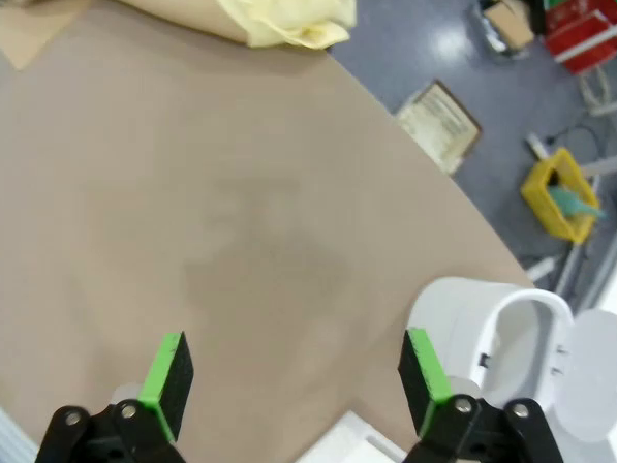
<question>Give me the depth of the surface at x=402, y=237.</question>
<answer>40.9 centimeters</answer>
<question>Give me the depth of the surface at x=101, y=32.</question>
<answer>34.4 centimeters</answer>
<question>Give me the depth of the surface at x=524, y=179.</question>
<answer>147.8 centimeters</answer>
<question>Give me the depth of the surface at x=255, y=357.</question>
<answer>37.6 centimeters</answer>
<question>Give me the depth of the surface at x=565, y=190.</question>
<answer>136.8 centimeters</answer>
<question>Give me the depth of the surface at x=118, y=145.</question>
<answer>35.1 centimeters</answer>
